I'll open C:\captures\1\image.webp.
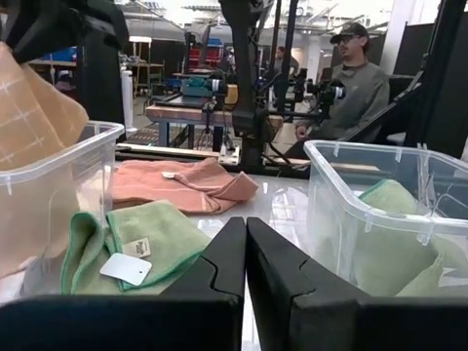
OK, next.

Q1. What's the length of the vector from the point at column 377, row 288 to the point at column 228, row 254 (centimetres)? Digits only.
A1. 25.4

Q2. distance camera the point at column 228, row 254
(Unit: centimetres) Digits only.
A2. 7.5

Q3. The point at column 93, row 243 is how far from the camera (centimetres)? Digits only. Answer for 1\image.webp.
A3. 35.8

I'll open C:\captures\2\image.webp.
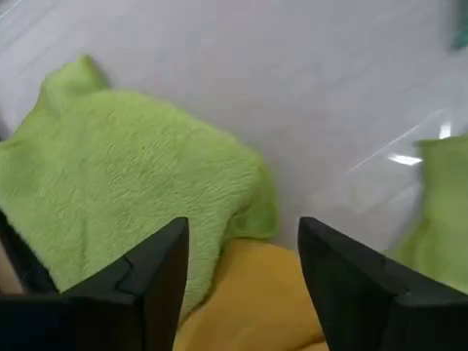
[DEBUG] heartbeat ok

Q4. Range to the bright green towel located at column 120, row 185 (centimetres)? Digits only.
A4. 17.1

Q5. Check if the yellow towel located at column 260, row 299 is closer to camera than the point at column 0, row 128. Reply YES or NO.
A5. YES.

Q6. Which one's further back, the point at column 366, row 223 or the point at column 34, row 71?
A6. point at column 34, row 71

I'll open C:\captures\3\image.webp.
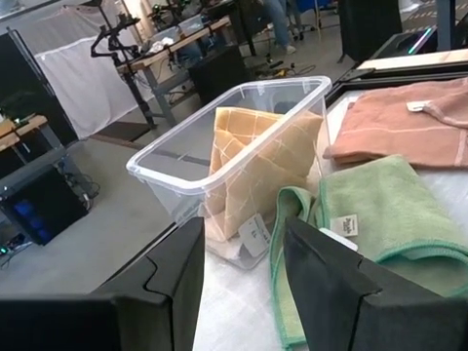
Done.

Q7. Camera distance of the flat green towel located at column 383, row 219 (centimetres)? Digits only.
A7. 33.7

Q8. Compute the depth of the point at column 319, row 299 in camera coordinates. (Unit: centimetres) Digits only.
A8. 7.8

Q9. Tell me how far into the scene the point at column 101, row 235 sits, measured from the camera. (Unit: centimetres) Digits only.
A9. 241.9

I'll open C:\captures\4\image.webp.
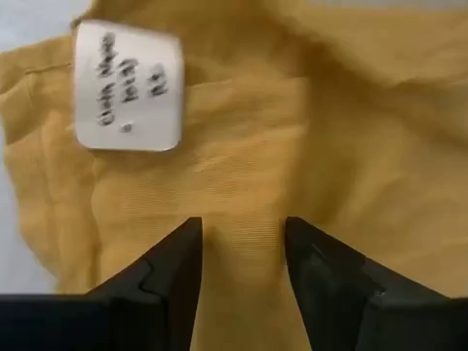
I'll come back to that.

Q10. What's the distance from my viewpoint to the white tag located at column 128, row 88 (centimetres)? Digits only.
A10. 10.8

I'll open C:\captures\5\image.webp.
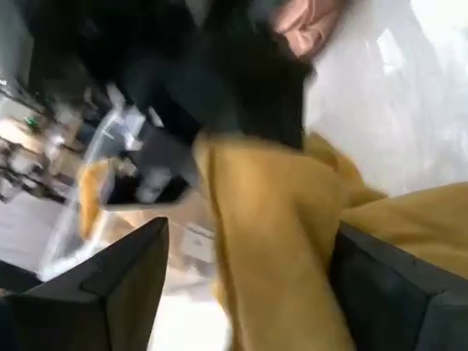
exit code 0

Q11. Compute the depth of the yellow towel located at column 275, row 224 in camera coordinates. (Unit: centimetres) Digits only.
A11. 9.2

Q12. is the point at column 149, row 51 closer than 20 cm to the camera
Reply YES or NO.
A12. YES.

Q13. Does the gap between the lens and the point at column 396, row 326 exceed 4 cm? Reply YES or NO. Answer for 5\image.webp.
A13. YES.

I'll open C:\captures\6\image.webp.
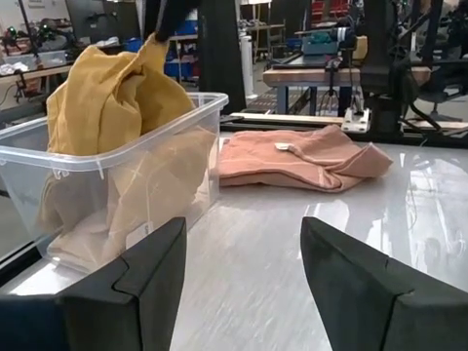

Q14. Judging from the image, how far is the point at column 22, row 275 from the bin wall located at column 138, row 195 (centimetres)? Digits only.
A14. 18.1

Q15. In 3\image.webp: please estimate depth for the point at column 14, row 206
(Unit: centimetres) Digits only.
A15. 245.2

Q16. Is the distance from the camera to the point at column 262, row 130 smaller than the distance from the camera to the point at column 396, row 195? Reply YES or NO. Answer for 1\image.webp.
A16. NO.

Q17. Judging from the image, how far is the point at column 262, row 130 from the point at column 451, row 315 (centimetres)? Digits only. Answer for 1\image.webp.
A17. 70.6

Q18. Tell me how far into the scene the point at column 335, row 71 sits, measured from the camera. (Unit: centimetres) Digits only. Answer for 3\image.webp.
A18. 338.5

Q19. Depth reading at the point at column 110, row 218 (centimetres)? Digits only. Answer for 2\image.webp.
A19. 17.0

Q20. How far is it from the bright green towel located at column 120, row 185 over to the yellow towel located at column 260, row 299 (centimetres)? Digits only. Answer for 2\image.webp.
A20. 9.6

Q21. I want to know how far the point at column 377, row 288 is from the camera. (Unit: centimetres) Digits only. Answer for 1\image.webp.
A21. 28.0

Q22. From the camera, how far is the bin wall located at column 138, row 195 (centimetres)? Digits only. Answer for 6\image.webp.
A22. 30.0

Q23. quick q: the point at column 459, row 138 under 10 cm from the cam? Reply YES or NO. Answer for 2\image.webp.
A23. NO.

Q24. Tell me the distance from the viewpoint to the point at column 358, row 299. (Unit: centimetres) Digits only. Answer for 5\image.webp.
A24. 8.3

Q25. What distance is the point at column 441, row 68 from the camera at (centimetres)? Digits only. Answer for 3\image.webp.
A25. 64.0

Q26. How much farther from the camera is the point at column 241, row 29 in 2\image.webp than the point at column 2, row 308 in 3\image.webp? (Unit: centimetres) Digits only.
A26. 16.8

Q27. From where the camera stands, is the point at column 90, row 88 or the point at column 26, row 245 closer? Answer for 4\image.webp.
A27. point at column 90, row 88

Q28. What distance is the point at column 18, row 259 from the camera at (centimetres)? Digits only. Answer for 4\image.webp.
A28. 13.0

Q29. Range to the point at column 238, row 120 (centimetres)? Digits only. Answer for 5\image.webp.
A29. 11.2

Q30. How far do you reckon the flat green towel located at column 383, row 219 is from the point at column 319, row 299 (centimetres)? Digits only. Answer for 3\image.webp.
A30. 29.3

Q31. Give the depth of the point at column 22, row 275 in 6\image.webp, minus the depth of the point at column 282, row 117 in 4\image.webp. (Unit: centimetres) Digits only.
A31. 21.7

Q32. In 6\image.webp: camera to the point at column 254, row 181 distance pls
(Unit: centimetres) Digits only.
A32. 50.0

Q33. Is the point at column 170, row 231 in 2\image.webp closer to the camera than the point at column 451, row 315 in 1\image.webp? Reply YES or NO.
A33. NO.

